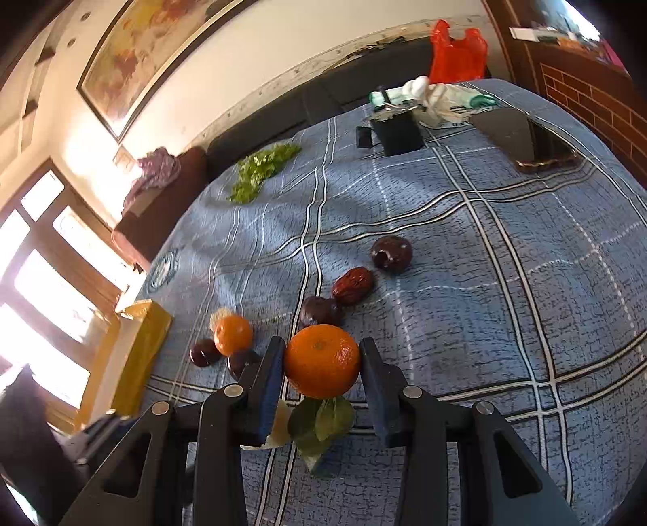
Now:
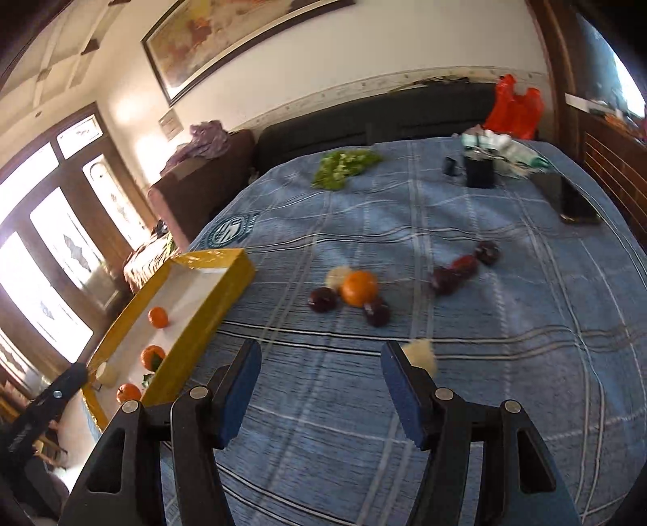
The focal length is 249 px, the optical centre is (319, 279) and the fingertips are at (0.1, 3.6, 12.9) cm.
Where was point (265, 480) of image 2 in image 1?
out of view
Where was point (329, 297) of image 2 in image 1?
[207, 350]
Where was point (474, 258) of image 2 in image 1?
[371, 268]
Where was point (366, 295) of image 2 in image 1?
[232, 347]
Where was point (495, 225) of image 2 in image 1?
[415, 202]
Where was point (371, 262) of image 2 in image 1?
[254, 296]
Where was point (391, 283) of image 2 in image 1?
[270, 321]
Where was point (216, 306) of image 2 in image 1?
[137, 364]
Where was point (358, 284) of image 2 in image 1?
[225, 335]
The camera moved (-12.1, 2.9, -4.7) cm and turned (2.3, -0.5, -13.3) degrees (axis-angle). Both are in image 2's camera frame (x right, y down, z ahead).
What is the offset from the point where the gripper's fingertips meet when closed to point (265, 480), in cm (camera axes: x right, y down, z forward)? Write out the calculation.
Same point in image 1: out of view, so can't triangulate
Estimated depth: about 14.1 cm
Right of the camera: about -4.1 cm
Down from the camera: about 15.4 cm
Offset = (right, down, depth) - fingertips = (-4.1, 15.4, 14.1) - (0.1, 3.6, 12.9) = (-4.2, 11.8, 1.2) cm
If I closed now, would that point be between the fingertips? no
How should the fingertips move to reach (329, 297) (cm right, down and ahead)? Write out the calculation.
Same point in image 1: (207, 350)
Lens distortion: too large to triangulate
Estimated depth: about 24.4 cm
Right of the camera = (x - centre x) * depth / focal length = (329 - 319) * 24.4 / 249 = 1.0 cm
Down from the camera = (y - centre y) * depth / focal length = (297 - 279) * 24.4 / 249 = 1.8 cm
Offset = (right, down, depth) - fingertips = (1.0, 1.8, 24.4) - (0.1, 3.6, 12.9) = (0.9, -1.8, 11.5) cm
If I closed now, would that point be between the fingertips? no
